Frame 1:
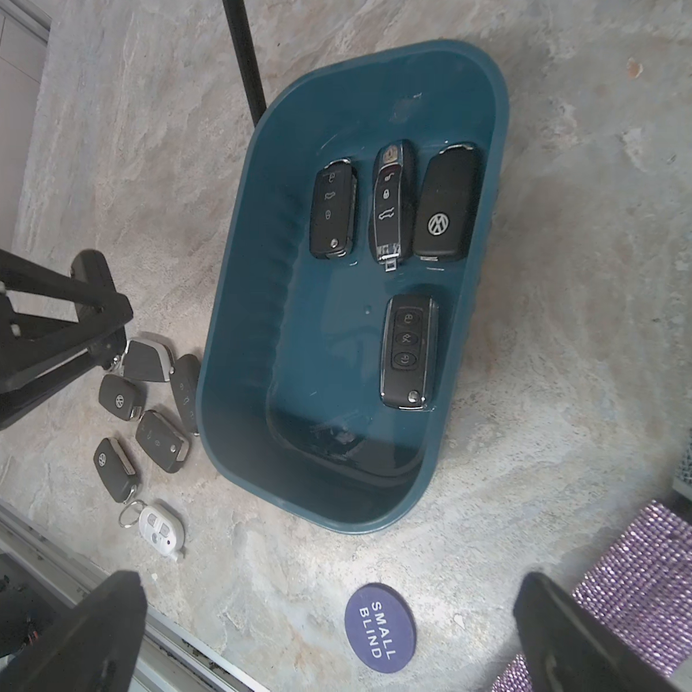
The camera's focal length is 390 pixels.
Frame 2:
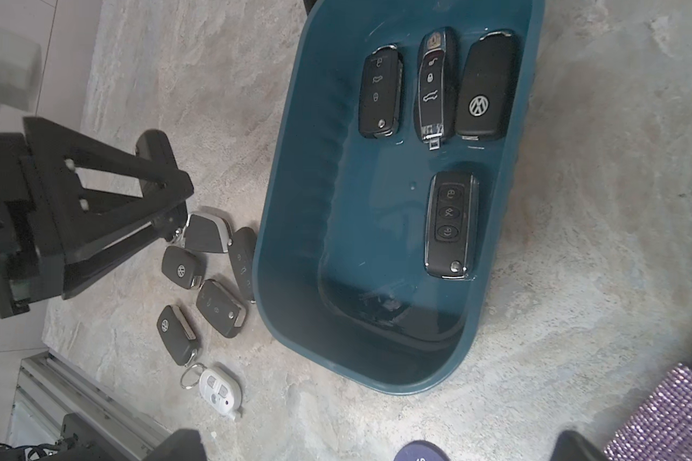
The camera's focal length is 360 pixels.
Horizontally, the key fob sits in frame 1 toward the right.
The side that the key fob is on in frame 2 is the right.
